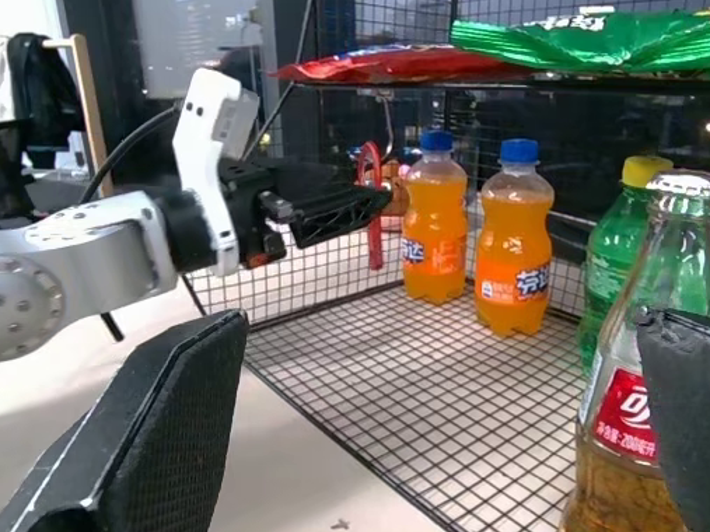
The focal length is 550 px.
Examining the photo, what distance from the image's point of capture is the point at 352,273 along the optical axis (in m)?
0.59

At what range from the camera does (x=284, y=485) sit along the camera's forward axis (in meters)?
0.30

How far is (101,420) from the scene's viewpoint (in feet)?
0.22

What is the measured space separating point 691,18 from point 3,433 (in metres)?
0.41

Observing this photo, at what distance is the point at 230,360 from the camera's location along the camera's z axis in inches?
3.71

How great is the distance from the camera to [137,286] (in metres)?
0.31

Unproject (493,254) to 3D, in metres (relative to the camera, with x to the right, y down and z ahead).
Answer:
(0.109, -0.010, 0.424)

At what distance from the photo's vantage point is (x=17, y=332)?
10.57 inches

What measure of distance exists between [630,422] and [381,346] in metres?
0.26

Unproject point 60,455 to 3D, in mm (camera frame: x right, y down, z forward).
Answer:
(-33, 22, 63)

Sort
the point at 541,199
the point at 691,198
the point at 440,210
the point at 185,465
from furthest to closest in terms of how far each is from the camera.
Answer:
1. the point at 440,210
2. the point at 541,199
3. the point at 691,198
4. the point at 185,465

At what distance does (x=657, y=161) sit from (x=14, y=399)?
447mm

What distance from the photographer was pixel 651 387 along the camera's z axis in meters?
0.09

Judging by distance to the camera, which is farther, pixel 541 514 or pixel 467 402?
pixel 467 402

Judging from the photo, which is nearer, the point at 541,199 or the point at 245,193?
the point at 245,193

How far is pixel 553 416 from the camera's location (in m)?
0.34

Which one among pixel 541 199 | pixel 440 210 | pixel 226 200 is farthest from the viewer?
pixel 440 210

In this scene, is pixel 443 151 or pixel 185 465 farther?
pixel 443 151

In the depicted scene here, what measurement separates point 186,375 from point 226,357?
0.052 feet

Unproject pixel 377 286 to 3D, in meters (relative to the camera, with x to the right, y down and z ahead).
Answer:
(0.023, 0.020, 0.552)

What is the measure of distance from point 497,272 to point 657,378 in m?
0.34

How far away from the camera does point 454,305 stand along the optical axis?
1.653 ft

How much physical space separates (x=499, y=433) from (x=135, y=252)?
0.772ft
